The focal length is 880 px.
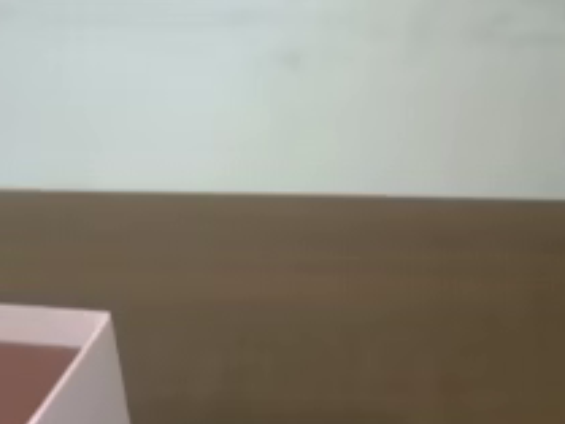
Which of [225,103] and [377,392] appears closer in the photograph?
[377,392]

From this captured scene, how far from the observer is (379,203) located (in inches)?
24.47

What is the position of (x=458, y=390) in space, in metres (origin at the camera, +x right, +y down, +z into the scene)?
(0.085, 0.086, 0.412)

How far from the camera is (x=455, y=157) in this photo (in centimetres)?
61.2

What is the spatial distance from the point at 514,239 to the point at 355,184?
12.7 centimetres

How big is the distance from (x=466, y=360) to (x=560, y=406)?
5.6 cm

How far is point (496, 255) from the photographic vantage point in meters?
0.54

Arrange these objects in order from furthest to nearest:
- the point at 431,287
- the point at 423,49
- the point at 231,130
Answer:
the point at 231,130 → the point at 423,49 → the point at 431,287

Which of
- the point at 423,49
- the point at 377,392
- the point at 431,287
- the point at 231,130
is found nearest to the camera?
the point at 377,392

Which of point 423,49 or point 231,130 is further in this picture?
point 231,130

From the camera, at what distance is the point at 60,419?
0.921 feet

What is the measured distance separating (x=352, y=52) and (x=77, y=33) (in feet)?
0.61

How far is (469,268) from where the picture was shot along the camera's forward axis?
1.730 feet

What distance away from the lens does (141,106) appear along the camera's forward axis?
2.073 ft

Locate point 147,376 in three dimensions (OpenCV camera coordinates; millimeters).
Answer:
(-66, 82, 438)

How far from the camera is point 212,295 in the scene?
511 millimetres

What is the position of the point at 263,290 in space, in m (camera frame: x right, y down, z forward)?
(-0.010, 0.046, 0.515)

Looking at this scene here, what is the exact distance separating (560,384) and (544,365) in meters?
0.02

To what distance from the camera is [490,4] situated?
22.34 inches

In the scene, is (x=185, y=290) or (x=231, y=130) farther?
(x=231, y=130)

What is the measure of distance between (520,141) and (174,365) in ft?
0.97

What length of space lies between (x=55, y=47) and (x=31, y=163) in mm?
90

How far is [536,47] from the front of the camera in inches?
22.59
